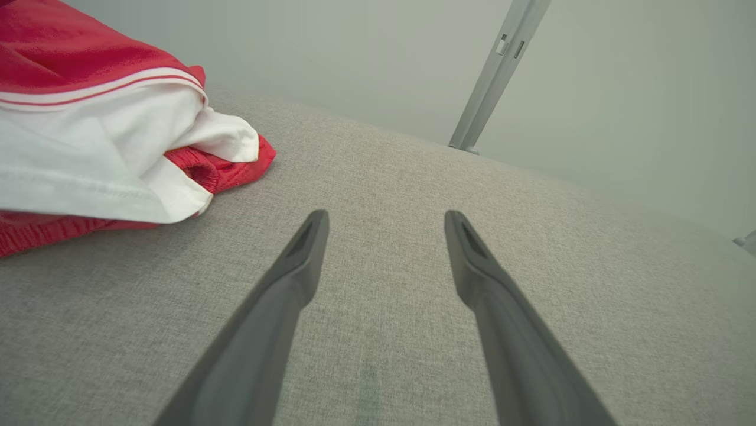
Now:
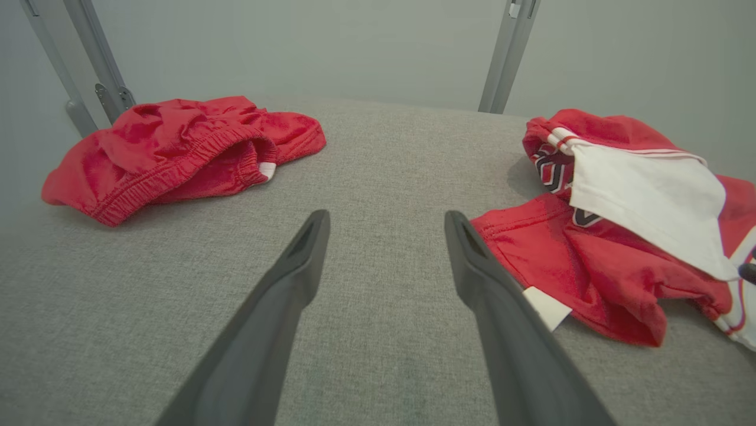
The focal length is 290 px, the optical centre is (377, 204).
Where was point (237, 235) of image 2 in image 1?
[142, 290]
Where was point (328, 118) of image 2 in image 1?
[290, 134]
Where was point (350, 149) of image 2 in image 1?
[309, 182]
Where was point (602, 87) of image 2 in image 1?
[568, 139]
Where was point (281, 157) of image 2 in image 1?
[222, 184]
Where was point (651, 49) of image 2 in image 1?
[618, 113]
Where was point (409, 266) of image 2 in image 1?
[353, 354]
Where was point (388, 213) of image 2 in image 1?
[339, 277]
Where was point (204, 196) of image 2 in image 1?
[110, 226]
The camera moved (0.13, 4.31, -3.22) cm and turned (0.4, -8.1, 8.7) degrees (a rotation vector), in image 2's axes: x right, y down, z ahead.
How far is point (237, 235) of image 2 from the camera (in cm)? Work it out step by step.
In image 1: (142, 290)
Lens distortion: small
Corrected for the turn = (142, 290) rotated by (-0.4, 8.1, -8.7) degrees = (217, 313)
Shift in y = 313 - 235 = 78 px
Pixels from centre = 313 - 204 = 109 px
Depth = (focal length * move down - pixels from centre * move ahead) / shift = (290 * 4.31 - 109 * (-3.22)) / 78 = (1249.9 - (-350.98)) / 78 = 1600.88 / 78 = 20.5 cm
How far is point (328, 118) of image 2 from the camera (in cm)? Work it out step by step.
In image 1: (290, 134)
Lens distortion: small
Corrected for the turn = (290, 134) rotated by (-0.4, 8.1, -8.7) degrees = (324, 149)
Shift in y = 149 - 118 = 31 px
Pixels from centre = 149 - 204 = -55 px
Depth = (focal length * move down - pixels from centre * move ahead) / shift = (290 * 4.31 - (-55) * (-3.22)) / 31 = (1249.9 - 177.1) / 31 = 1072.8 / 31 = 34.6 cm
